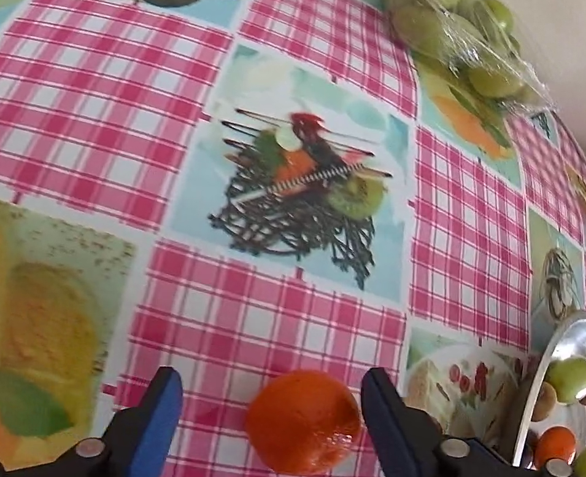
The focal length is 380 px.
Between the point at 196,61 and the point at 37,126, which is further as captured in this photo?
the point at 196,61

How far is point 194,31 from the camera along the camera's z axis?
0.592 feet

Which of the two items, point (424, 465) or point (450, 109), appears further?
point (450, 109)

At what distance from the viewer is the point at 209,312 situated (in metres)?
0.141

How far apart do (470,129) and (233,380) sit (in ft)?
0.805

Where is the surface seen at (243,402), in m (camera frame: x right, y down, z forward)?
(-0.019, 0.063, 0.135)

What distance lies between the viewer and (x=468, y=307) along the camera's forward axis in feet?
0.665

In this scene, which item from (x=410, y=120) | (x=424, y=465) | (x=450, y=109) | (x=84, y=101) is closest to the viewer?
(x=424, y=465)

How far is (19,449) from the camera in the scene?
0.093 m

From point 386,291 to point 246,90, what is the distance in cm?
12.2

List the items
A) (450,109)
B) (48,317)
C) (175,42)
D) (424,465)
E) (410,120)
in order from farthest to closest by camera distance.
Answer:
(450,109)
(410,120)
(175,42)
(48,317)
(424,465)

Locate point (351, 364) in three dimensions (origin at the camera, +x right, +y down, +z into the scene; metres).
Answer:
(0.027, 0.056, 0.160)

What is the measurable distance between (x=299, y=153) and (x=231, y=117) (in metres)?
0.038

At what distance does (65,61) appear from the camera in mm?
145

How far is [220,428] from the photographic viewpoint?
0.128 meters

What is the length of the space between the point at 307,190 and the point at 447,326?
10.5cm

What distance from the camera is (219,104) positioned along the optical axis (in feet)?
0.565

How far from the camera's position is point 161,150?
15.3 centimetres

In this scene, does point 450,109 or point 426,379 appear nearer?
point 426,379

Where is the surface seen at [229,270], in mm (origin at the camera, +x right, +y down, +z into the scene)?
(-25, 13, 150)

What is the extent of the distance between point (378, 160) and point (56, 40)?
0.610 feet

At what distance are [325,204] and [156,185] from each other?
0.079m

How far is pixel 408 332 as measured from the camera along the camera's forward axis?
178 mm
